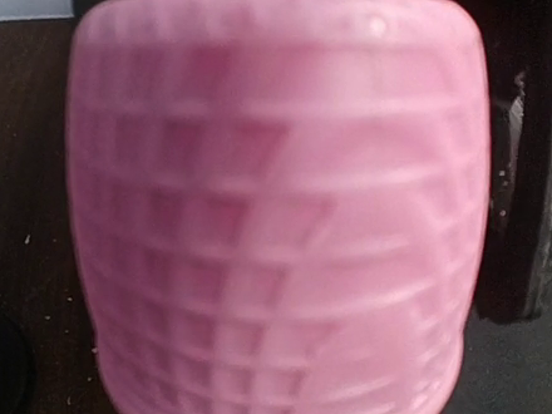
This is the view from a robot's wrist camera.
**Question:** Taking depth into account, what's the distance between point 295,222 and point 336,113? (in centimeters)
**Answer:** 1.2 centimeters.

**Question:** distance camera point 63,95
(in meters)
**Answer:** 0.431 meters.

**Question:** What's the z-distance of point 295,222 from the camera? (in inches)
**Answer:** 1.7 inches.

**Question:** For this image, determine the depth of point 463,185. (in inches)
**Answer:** 1.7 inches.

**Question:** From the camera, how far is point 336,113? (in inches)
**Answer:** 1.6 inches.

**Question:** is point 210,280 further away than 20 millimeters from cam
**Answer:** Yes.

